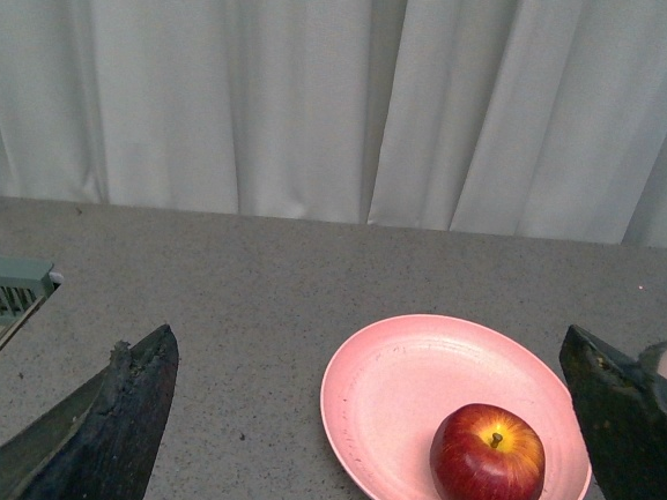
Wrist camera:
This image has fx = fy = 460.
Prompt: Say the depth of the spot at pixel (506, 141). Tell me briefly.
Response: Around 62.1 cm.

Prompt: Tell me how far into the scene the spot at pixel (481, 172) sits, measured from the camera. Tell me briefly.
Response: 64.6 cm.

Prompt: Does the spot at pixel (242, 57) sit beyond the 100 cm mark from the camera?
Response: no

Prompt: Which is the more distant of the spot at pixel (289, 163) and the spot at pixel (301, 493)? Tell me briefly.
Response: That's the spot at pixel (289, 163).

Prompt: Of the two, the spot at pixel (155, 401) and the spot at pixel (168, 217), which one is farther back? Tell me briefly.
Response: The spot at pixel (168, 217) is more distant.

